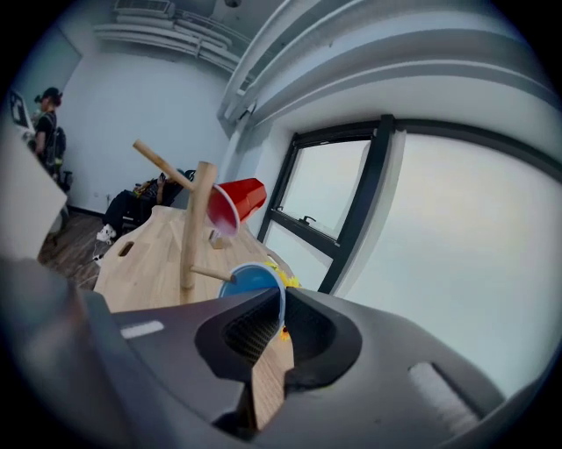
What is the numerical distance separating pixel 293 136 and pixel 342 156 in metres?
0.663

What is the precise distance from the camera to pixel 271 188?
1357mm

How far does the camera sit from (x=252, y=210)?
0.179 metres

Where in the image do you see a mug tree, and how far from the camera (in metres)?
(195, 229), 0.129 metres

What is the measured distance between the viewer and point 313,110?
82.0 centimetres

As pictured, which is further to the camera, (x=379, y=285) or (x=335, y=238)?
(x=335, y=238)

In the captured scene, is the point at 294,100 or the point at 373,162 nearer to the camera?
the point at 373,162

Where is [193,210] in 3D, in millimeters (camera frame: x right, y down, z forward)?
(-92, -11, 122)

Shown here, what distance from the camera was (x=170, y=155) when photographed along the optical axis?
1.461 metres

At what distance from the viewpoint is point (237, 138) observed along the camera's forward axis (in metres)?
1.513

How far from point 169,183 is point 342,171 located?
198.2cm

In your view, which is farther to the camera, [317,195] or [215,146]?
[215,146]

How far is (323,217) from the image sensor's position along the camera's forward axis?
38.02 inches

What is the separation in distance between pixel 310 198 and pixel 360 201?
0.482m

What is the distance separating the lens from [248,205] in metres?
0.169

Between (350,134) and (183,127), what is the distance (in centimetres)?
216.3

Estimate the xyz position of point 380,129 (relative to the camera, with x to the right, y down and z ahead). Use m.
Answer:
(0.577, -0.548, 0.585)

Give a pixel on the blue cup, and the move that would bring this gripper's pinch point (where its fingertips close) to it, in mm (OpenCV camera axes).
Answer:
[249,283], offset (-28, 12, 23)

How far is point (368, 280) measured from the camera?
2.094 ft
